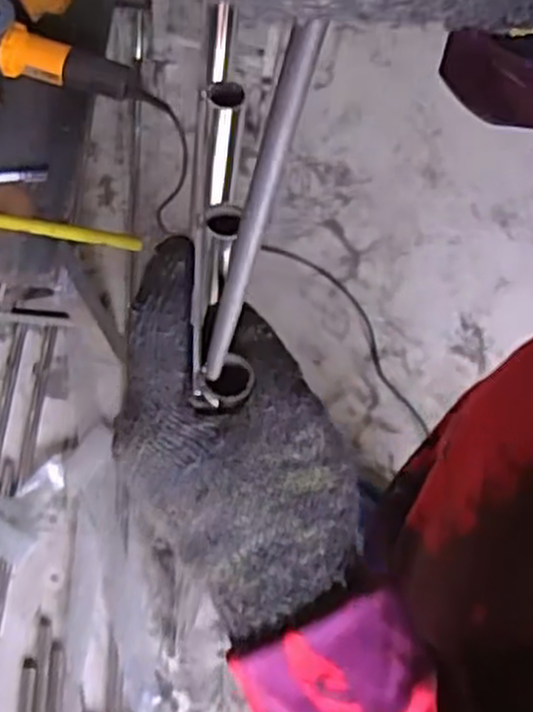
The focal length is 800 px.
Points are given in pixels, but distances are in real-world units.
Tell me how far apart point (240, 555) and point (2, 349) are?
46.56 inches

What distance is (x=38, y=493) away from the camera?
4.193 feet

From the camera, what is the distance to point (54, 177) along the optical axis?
1.09m

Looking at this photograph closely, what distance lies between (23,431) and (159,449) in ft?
3.59

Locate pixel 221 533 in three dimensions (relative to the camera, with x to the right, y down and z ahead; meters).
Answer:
(-0.018, 0.061, 0.301)

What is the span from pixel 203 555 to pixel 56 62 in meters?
0.98

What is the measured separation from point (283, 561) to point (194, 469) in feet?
0.14

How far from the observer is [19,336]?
1.41 metres

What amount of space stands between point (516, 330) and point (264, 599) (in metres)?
1.27

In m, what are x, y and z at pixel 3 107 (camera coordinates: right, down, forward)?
(-0.392, -0.369, 1.112)

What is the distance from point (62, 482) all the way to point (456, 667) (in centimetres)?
104.2

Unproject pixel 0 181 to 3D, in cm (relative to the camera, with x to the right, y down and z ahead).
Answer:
(-37.7, -24.6, 107.2)

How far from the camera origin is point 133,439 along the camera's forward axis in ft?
0.99

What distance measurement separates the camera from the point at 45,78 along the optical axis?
1.12 metres

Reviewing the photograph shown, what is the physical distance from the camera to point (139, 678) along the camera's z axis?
119.5 cm

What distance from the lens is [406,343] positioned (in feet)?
4.79

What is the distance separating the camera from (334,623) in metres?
0.30

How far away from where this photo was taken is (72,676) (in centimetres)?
119.7

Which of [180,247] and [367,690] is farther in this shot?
[180,247]
